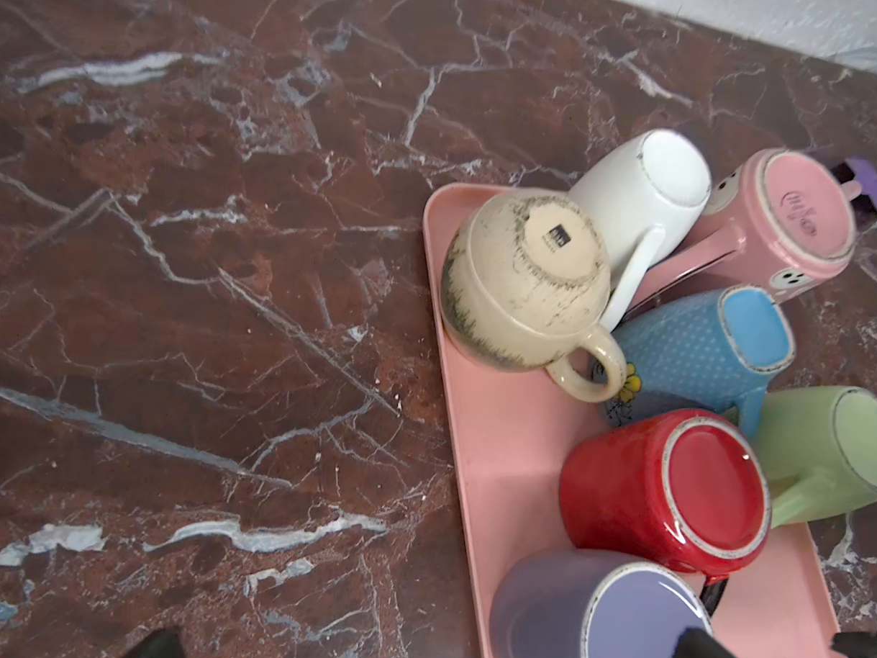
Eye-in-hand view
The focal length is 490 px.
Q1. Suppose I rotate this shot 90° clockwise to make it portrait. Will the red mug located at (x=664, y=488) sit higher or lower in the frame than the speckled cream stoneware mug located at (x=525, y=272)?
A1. lower

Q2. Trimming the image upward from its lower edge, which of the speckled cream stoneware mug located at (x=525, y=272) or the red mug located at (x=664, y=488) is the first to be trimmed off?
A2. the red mug

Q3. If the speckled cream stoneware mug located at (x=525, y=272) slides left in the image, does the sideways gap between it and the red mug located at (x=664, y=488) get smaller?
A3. no

